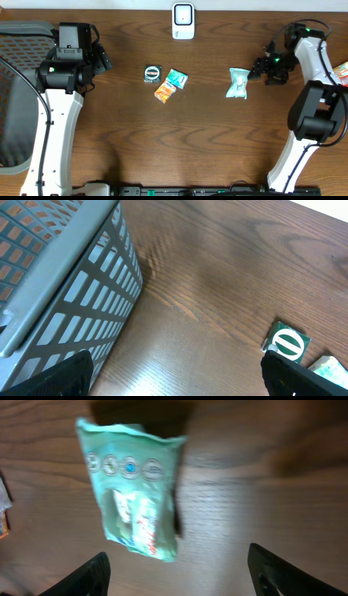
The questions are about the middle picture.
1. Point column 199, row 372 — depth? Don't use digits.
Thirteen inches.
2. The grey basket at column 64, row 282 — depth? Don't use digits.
Four inches.
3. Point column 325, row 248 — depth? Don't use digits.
Fifteen inches.
